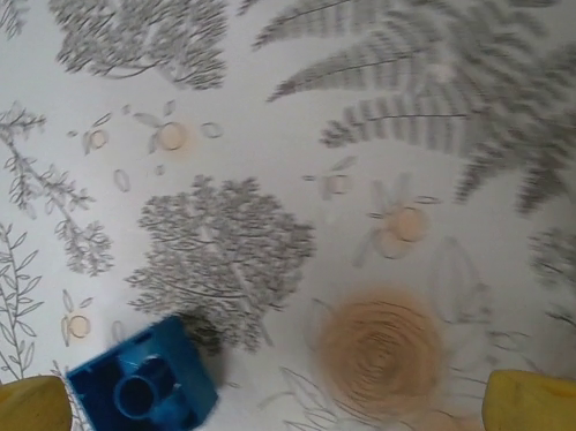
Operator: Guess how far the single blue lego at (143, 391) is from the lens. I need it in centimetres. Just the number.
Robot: 13.2
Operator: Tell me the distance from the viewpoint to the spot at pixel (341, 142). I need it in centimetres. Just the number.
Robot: 14.5
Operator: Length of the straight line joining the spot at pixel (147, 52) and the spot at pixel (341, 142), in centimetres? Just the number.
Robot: 7.2
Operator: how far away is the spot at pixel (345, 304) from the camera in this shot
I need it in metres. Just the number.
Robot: 0.143
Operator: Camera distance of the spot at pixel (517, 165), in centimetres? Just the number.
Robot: 14.0
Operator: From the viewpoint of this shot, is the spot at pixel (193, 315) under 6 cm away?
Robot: no
